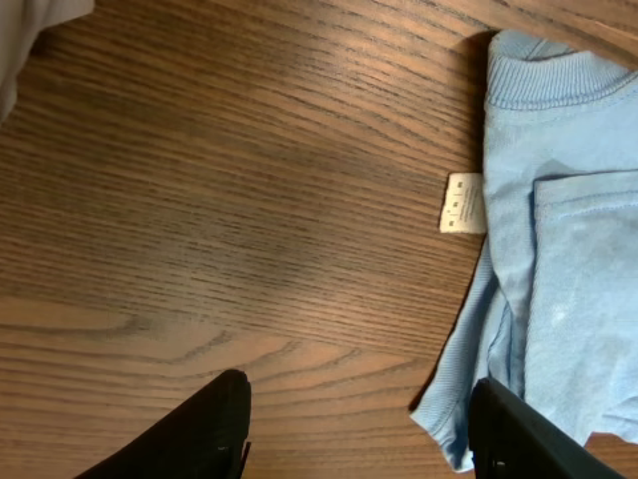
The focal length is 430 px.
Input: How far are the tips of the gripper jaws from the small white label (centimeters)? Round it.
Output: 11 cm
